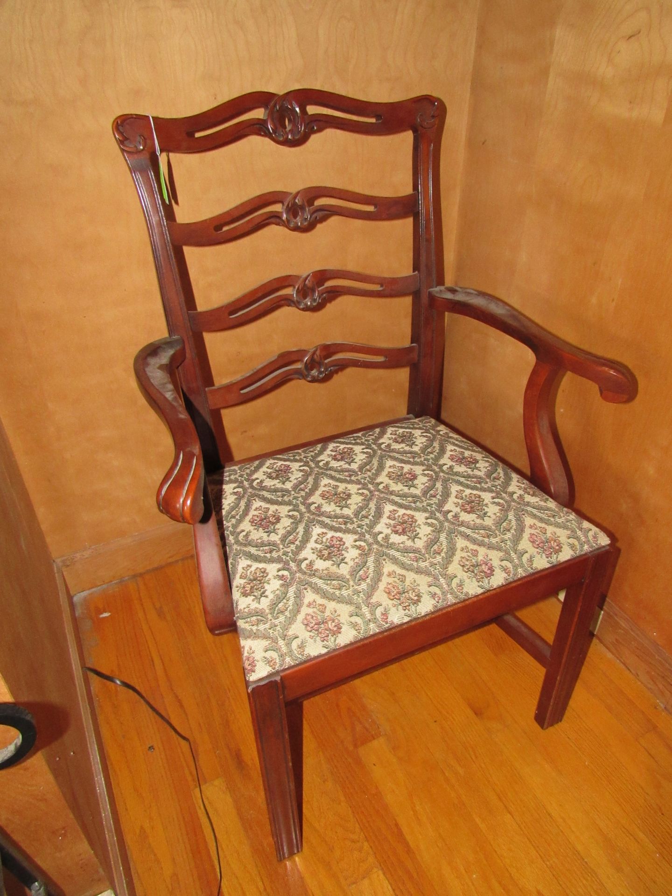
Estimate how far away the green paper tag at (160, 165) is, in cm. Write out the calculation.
Opposite edges: (151, 116), (167, 204)
Actual size ≈ 14.5 cm
Size in pixels = √((167 - 151)² + (204 - 116)²) = 89 px
Focal length ≈ 590 px
Distance = focal length · actual size / size in pixels = 590 · 14.5 / 89 = 96.1 cm
